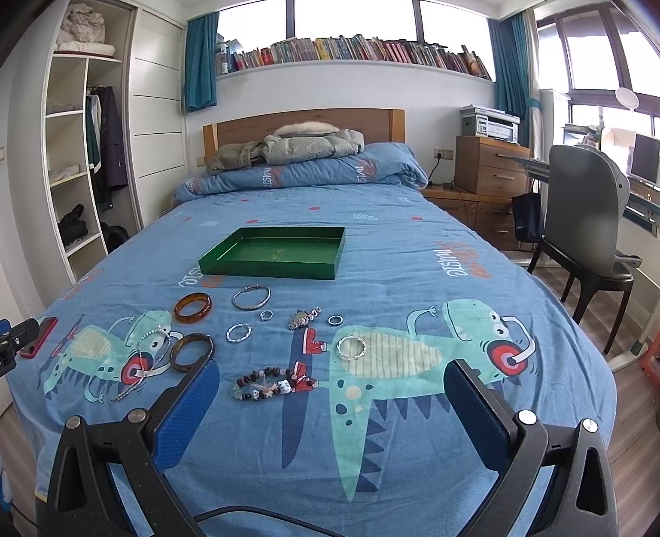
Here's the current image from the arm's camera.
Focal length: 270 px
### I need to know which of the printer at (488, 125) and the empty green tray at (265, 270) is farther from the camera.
I'd go with the printer.

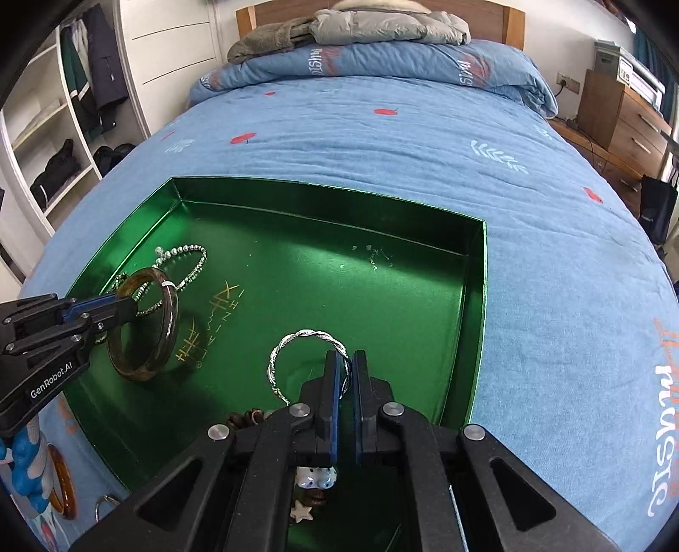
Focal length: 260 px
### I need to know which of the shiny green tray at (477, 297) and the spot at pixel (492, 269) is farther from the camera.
I'd go with the spot at pixel (492, 269).

